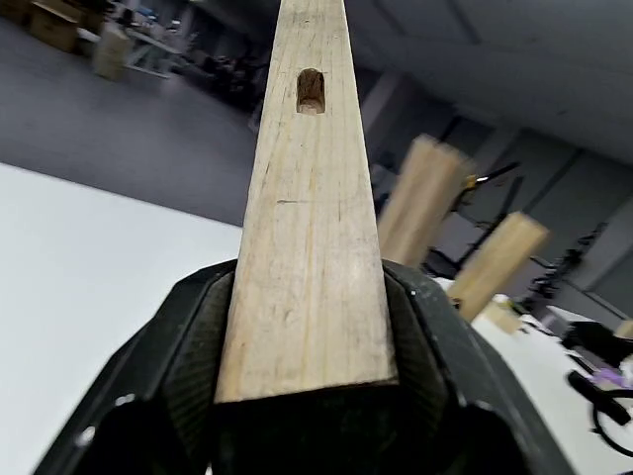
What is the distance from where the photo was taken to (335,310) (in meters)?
0.071

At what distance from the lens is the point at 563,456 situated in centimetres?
4.6

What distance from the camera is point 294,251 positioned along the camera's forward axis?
80 millimetres

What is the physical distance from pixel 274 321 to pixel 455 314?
3.9cm

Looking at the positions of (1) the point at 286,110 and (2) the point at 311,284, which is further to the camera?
(1) the point at 286,110

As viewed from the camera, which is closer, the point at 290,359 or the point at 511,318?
the point at 290,359

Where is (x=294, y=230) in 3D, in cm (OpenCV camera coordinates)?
(-0.7, -0.7, 8.5)

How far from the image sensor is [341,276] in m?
0.076

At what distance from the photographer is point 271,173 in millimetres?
96

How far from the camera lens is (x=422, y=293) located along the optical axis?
0.066 metres

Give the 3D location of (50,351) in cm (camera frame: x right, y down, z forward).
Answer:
(-18.7, 6.9, 20.8)

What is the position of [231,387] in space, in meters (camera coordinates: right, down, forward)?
(-0.018, 0.028, 0.062)

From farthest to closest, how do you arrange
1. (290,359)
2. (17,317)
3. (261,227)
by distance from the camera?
(17,317) > (261,227) > (290,359)

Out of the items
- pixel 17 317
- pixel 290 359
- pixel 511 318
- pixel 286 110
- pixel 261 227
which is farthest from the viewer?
pixel 511 318

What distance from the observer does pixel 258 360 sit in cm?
6.4

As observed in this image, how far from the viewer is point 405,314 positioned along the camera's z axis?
0.064 metres

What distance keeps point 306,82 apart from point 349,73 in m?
0.018

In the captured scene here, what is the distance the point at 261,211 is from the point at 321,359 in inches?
1.80

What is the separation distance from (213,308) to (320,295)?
0.025 metres

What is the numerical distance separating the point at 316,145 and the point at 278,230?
38 millimetres

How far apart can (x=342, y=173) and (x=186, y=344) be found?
0.069 metres

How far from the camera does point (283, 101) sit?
113mm

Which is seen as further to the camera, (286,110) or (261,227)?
(286,110)
